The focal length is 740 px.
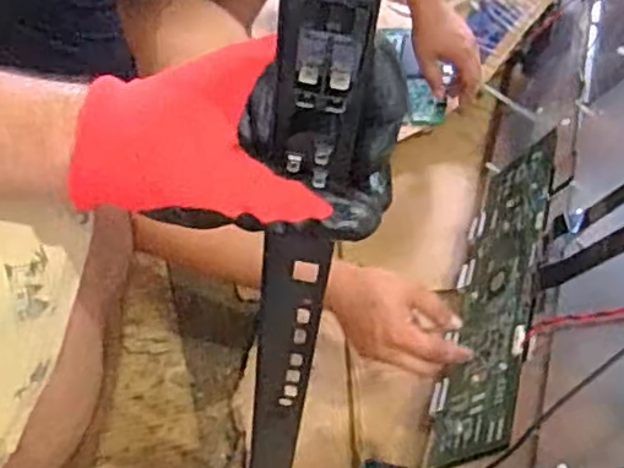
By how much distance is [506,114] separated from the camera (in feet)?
3.407

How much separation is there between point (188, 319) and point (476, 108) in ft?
1.663

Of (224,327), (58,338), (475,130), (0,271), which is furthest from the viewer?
(475,130)

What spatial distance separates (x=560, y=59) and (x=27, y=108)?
881 millimetres

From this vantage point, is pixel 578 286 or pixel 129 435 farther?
pixel 129 435

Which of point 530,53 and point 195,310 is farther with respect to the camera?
point 530,53

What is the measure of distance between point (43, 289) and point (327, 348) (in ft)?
1.728

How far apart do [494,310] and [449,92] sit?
38.4 centimetres

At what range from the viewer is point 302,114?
30.0 cm

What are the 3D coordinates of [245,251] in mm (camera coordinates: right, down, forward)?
(-58, 16, 652)

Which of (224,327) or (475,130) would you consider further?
(475,130)

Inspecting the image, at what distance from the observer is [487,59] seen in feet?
3.397

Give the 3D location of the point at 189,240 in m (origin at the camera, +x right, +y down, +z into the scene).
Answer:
(-0.105, 0.006, 0.643)

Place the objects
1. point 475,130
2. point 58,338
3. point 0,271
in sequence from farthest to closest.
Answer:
1. point 475,130
2. point 58,338
3. point 0,271

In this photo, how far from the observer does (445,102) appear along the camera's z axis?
102.6cm

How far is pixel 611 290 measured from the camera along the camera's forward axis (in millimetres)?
602

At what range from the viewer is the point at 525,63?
3.521ft

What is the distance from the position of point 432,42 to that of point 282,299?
0.636 metres

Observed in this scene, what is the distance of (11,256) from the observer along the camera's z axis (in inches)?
14.67

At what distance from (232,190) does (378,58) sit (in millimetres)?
79

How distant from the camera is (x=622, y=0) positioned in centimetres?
88.7

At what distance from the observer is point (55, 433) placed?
1.577 feet

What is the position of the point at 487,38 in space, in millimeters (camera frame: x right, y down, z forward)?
(254, -283, 1056)
